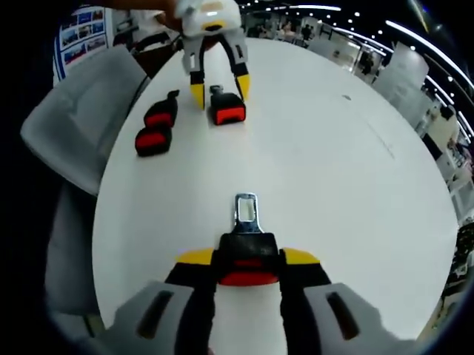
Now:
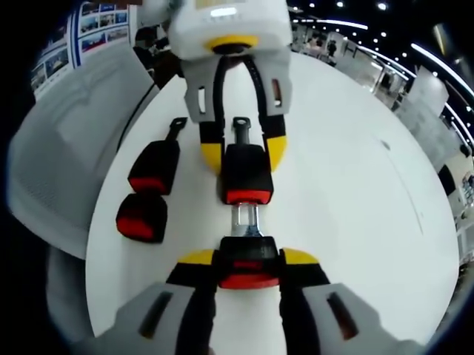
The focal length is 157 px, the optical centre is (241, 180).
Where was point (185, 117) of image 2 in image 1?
[177, 90]
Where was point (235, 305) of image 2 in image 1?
[224, 185]
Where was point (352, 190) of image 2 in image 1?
[311, 118]
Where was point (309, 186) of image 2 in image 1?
[273, 115]
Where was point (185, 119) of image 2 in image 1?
[177, 91]
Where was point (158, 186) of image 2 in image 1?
[167, 119]
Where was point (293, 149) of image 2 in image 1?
[260, 98]
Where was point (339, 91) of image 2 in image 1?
[306, 65]
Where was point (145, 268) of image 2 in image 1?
[154, 174]
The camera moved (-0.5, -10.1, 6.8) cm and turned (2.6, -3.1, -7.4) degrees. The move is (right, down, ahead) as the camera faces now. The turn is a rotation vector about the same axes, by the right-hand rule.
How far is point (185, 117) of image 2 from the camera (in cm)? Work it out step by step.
Same point in image 1: (177, 90)
Lens distortion: too large to triangulate
Estimated depth ≈ 25.0 cm
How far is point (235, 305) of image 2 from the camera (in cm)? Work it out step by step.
Same point in image 1: (224, 185)
Lens distortion: too large to triangulate
Estimated depth ≈ 10.8 cm
